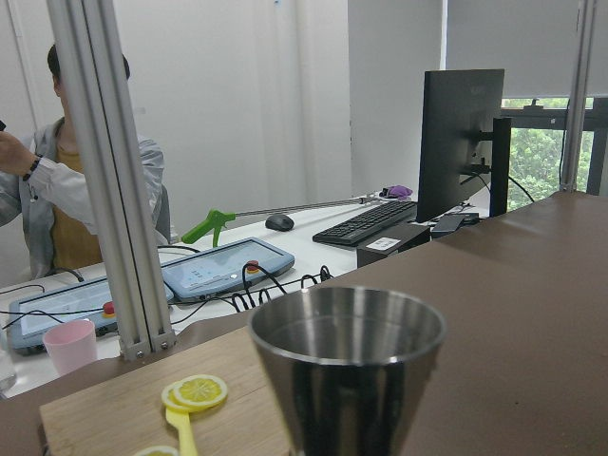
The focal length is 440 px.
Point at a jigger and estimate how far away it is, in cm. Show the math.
Location: (336, 374)
Opposite edges: (265, 371), (430, 371)
Size in the image = 430 − 265 = 165 px
Real size ≈ 3.7 cm
Distance from the camera = focal length × real size ÷ size in the image = 440 × 3.7 ÷ 165 = 9.9 cm
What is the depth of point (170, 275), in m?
1.04
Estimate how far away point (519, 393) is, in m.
0.48
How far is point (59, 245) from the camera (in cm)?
131.7
